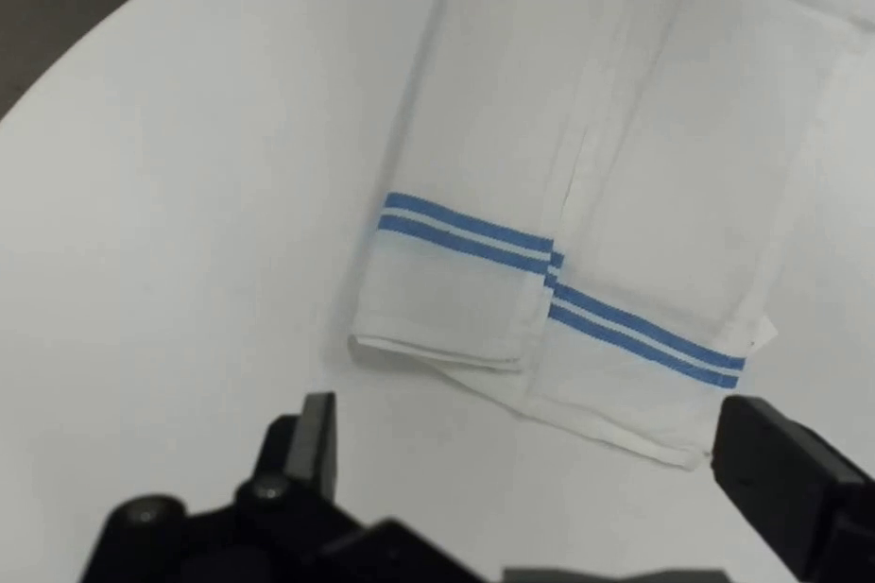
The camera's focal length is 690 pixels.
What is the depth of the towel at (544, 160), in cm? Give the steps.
Actual size ~ 27.3 cm
Endpoints: (413, 115), (784, 244)
Apparent size = sqrt((784 - 413)**2 + (244 - 115)**2) = 393 px
Depth = focal length * actual size / apparent size = 690 * 27.3 / 393 = 47.9 cm
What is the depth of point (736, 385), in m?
0.48
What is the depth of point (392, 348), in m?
0.43
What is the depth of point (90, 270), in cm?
43.0
